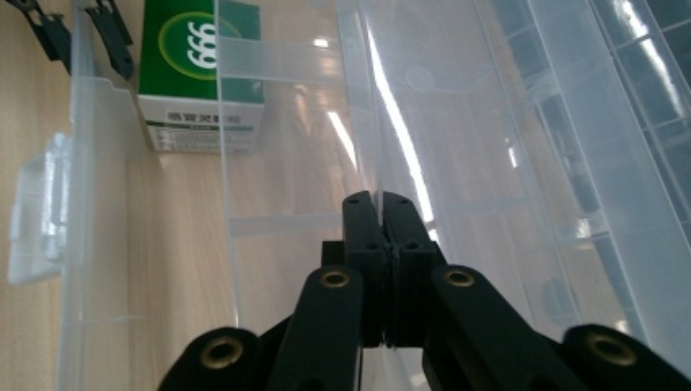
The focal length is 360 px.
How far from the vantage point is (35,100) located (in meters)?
0.263

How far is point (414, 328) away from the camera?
0.265ft

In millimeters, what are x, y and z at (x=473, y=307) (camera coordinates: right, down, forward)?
(23, 20, 64)

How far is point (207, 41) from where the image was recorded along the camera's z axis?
0.787 ft

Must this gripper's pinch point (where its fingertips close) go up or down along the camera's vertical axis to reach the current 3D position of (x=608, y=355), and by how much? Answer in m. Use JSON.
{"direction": "down", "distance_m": 0.018}

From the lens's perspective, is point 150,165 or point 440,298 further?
point 150,165

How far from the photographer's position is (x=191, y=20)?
9.50 inches

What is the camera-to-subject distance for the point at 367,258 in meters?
0.080

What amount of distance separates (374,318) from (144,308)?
22.5 centimetres

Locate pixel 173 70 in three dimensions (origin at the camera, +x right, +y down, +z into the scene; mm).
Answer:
(-110, -80, 225)

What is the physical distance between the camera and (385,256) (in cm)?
8.1

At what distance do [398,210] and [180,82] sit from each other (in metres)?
0.189

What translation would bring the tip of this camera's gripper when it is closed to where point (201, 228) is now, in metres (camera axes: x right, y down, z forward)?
(-0.120, 0.020, 0.161)

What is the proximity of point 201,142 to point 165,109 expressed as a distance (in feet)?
0.156

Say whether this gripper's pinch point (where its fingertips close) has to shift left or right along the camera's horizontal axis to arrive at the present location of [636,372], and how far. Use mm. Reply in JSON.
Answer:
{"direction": "right", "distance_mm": 33}

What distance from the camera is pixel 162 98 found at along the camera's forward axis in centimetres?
21.9

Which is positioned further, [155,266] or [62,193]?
[155,266]

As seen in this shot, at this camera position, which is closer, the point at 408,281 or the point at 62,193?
the point at 408,281

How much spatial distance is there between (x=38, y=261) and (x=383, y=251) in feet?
0.626

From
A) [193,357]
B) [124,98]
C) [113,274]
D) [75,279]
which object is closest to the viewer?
[193,357]

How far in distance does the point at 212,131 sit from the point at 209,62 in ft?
0.159

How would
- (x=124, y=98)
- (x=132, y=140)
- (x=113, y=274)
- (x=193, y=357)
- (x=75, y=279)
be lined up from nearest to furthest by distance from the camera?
(x=193, y=357)
(x=75, y=279)
(x=124, y=98)
(x=113, y=274)
(x=132, y=140)

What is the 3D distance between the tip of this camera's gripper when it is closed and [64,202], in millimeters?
152

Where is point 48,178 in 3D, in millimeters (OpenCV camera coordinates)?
(-142, -8, 169)

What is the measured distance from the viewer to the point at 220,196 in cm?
28.6

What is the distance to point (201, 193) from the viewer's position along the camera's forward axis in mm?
282

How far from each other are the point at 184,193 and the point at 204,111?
7.6cm
